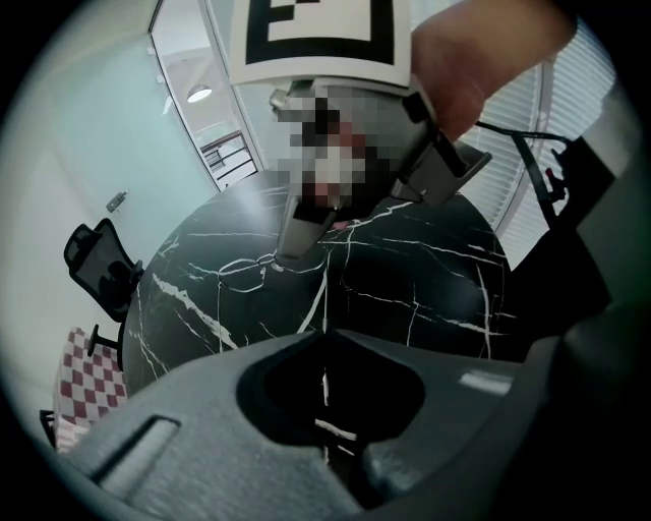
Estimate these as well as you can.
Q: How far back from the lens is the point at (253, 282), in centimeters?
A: 19 centimeters
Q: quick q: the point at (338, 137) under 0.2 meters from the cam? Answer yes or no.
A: yes
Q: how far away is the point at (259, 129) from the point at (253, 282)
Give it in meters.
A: 0.80 meters
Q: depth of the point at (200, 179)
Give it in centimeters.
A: 115 centimeters
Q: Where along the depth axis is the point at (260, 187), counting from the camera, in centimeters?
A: 40 centimeters
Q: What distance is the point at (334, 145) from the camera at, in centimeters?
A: 7 centimeters
